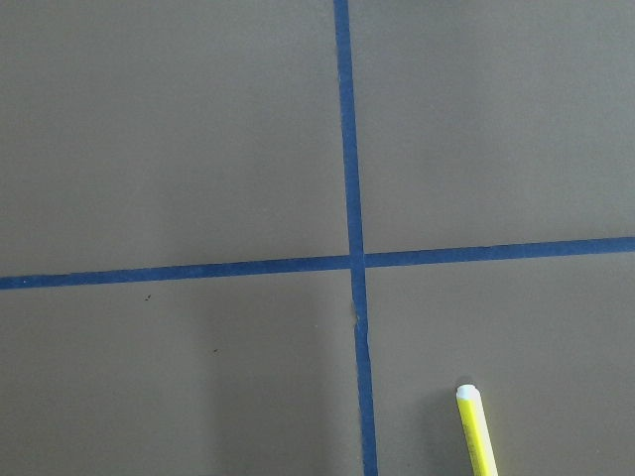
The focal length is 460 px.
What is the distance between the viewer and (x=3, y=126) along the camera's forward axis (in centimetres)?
35.8

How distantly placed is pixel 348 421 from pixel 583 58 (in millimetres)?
302

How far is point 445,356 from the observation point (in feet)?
1.06

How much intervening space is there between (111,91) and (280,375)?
0.25 m

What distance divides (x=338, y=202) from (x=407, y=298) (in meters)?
0.08

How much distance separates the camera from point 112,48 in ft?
1.14

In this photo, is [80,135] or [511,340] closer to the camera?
[511,340]

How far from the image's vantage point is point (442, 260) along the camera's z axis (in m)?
0.32

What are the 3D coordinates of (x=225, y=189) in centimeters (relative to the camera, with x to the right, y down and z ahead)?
(-6.9, -3.4, 33.9)

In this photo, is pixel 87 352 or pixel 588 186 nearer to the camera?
pixel 588 186

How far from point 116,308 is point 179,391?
0.08 metres

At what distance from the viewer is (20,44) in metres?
0.36

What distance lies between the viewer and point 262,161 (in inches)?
13.23

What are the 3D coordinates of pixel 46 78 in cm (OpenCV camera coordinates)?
(-21.1, -12.2, 35.4)

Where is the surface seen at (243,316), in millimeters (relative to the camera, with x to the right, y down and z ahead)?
(-55, 59, 339)

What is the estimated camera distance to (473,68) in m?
0.32

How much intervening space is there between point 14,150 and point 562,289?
42.0 centimetres

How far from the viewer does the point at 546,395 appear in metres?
0.32

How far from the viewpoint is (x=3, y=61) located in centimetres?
35.7

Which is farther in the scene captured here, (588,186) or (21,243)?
(21,243)

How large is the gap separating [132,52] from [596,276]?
37.1 cm
